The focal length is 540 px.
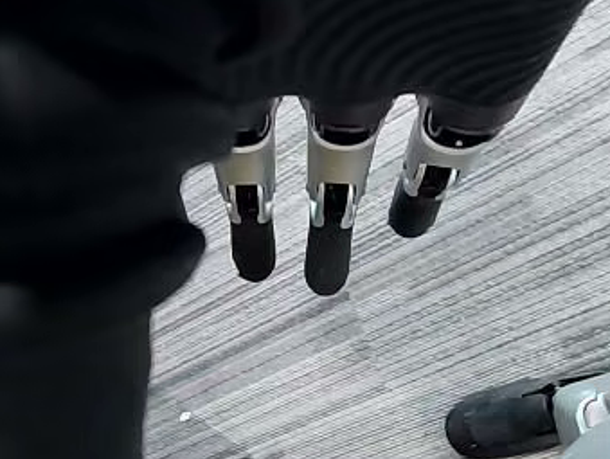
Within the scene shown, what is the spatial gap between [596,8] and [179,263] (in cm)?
63.9

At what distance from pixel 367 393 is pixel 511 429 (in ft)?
0.484

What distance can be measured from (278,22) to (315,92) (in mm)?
20

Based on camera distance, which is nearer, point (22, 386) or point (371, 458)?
point (22, 386)

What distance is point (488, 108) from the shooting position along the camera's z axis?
0.347 ft

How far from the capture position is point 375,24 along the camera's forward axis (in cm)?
7.5

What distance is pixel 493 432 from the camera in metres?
0.491

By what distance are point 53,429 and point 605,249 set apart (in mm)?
555

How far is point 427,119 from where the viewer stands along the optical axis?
133 mm

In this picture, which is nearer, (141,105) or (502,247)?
(141,105)

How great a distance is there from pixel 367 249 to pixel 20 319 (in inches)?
22.32

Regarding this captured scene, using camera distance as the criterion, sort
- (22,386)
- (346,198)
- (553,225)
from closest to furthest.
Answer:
(22,386)
(346,198)
(553,225)

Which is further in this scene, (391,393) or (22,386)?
(391,393)

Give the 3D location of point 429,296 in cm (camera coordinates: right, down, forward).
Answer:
(12.9, 7.1, 56.6)

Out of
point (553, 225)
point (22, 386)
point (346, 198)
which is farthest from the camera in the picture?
point (553, 225)

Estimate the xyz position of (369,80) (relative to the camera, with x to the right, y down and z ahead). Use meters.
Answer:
(0.010, -0.022, 0.085)

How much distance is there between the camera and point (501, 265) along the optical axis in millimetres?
548

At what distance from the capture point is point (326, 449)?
56.7cm

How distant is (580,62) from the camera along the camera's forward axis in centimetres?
57.2

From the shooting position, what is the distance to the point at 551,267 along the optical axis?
1.737 feet

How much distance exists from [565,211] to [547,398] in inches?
7.17

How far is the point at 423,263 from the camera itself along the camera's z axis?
0.578 m

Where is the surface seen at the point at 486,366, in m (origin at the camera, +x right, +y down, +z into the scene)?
(0.180, 0.136, 0.528)
